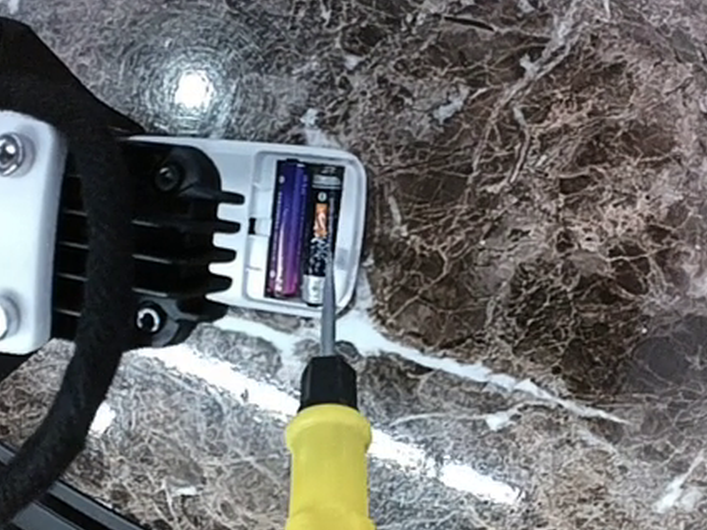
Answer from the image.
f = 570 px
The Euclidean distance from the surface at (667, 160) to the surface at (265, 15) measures 0.15 meters.
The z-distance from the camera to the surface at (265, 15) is 0.20 meters.
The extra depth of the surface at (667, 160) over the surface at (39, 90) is 0.10 meters.
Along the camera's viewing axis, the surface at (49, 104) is 0.08 meters out.
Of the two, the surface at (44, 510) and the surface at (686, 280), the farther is the surface at (44, 510).
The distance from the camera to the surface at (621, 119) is 0.18 meters.
